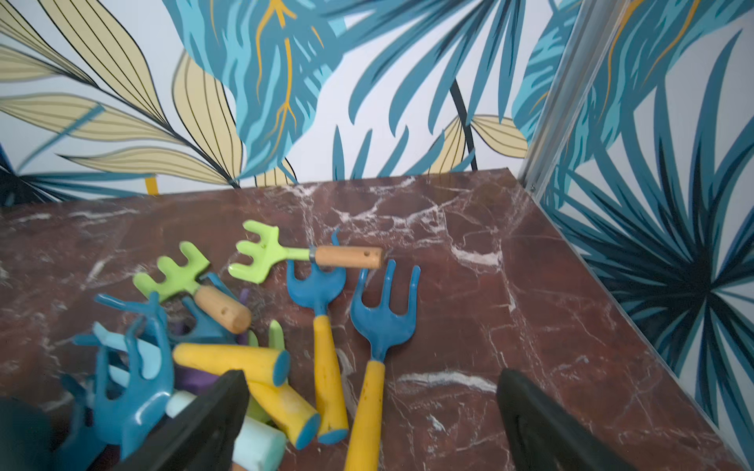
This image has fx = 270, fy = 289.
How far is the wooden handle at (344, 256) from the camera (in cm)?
32.6
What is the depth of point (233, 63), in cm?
36.5
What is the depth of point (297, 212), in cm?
42.8
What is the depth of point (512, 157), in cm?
48.3
